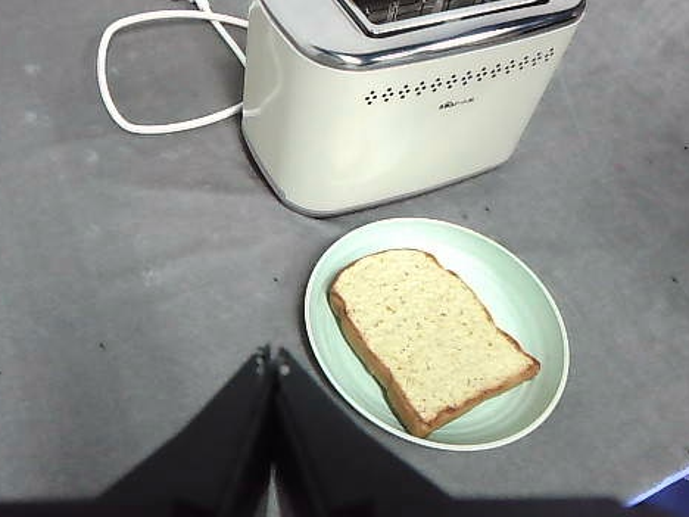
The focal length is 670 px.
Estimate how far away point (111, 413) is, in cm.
46.8
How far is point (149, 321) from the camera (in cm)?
51.5
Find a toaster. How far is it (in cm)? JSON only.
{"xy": [396, 93], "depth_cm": 47.7}
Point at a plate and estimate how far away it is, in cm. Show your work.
Pixel: (517, 299)
Opposite edges: (313, 272), (560, 396)
Size in the image = sqrt((560 - 313)**2 + (396 - 272)**2) = 276 px
True size ~ 19.5 cm
Distance = focal length * true size / size in the image = 670 * 19.5 / 276 = 47.3 cm
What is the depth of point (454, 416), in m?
0.455
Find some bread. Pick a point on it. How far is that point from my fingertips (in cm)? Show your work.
Where the fingertips would meet: pixel (271, 369), depth ~ 13.3 cm
Bread: pixel (412, 321), depth ~ 49.6 cm
Ahead = object depth - fingertip depth = 49.6 - 13.3 = 36.3 cm
Right of the fingertips ~ 10.5 cm
Down from the fingertips ~ 3.8 cm
Straight-line distance = sqrt(ahead**2 + right**2 + down**2) = sqrt(36.3**2 + 10.5**2 + 3.8**2) = 38.0 cm
